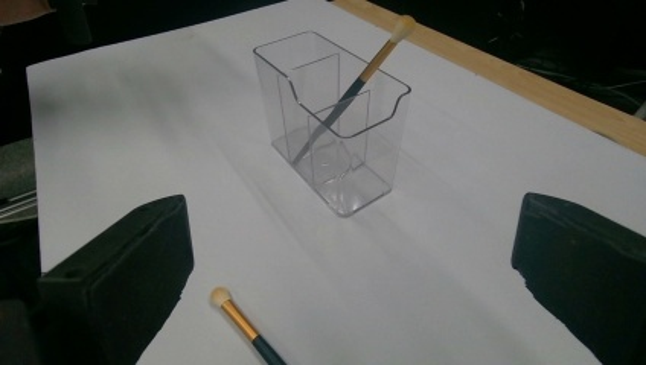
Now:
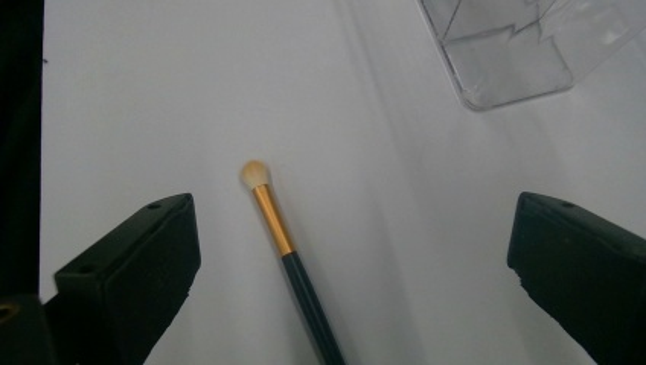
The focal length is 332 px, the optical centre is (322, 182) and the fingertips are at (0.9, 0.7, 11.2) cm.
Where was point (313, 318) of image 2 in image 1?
out of view
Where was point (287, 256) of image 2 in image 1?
[255, 339]
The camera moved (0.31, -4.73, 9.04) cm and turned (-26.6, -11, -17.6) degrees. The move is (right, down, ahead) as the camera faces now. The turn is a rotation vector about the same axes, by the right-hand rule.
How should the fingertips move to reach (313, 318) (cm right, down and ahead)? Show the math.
In image 1: out of view, so can't triangulate
Depth by eye ≈ 13.8 cm
Right of the camera = (x - centre x) × depth / focal length = (313 - 322) × 13.8 / 332 = -0.4 cm
Down from the camera = (y - centre y) × depth / focal length = (318 - 182) × 13.8 / 332 = 5.7 cm
From the fingertips = (right, down, depth) - fingertips = (-0.4, 5.7, 13.8) - (0.9, 0.7, 11.2) = (-1.3, 5.0, 2.6) cm
Would closing now pinch that exact spot? no
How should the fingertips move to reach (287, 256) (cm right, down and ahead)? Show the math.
In image 1: (255, 339)
Lens distortion: small
With the camera's turn undone = (255, 339) rotated by (26.6, 11, 17.6) degrees = (306, 160)
Disparity in y = 160 - 256 = -96 px
Pixels from centre = 160 - 182 = -22 px
Depth = (focal length × move down - pixels from centre × move ahead) / disparity = (332 × (-4.73) - (-22) × 9.04) / (-96) = (-1570.36 - (-198.88)) / (-96) = -1371.48 / (-96) = 14.3 cm
Right of the camera = (x - centre x) × depth / focal length = (287 - 322) × 14.3 / 332 = -1.5 cm
Down from the camera = (y - centre y) × depth / focal length = (256 - 182) × 14.3 / 332 = 3.2 cm
From the fingertips = (right, down, depth) - fingertips = (-1.5, 3.2, 14.3) - (0.9, 0.7, 11.2) = (-2.4, 2.5, 3.1) cm
Would closing now pinch that exact spot? no
